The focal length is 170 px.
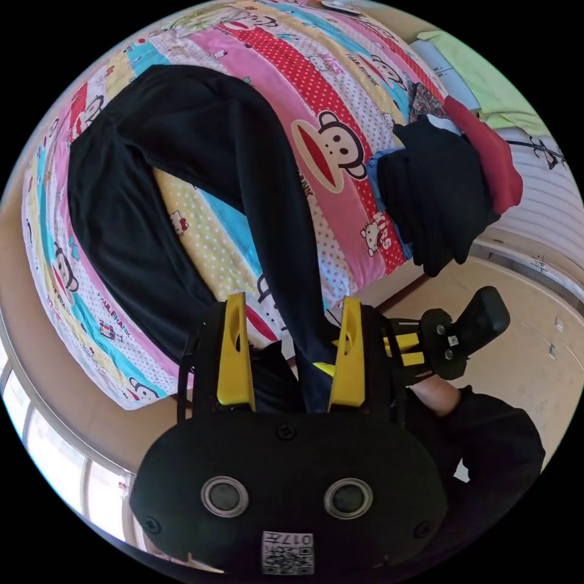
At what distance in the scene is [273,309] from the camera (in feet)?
1.121

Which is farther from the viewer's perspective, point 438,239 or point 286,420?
point 438,239

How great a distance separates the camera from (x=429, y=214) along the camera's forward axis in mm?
242

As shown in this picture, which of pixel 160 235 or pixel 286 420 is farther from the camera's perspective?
pixel 160 235

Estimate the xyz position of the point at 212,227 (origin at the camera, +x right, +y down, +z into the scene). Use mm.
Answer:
(-139, -120, 258)

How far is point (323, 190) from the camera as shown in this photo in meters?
0.275

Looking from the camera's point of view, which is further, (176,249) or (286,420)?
(176,249)

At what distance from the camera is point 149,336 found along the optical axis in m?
0.299

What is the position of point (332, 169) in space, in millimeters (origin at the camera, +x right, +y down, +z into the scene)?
(71, -241, 262)

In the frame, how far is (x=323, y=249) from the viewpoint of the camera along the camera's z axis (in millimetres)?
314

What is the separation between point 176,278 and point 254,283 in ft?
0.501

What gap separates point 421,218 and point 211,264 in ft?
1.348

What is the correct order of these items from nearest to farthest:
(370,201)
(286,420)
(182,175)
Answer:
(286,420)
(182,175)
(370,201)

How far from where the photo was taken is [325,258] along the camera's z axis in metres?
0.321

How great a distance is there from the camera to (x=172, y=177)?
20.4 centimetres

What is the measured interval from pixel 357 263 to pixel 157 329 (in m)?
0.452

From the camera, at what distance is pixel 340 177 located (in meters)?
0.271

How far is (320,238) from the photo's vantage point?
0.305 meters

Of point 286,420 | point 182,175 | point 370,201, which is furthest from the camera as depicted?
point 370,201

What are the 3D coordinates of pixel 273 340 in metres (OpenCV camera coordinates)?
(-0.046, 0.093, 0.368)

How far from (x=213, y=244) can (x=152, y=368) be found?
1.219ft

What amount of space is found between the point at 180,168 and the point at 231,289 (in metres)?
0.240

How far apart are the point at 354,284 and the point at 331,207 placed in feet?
0.536
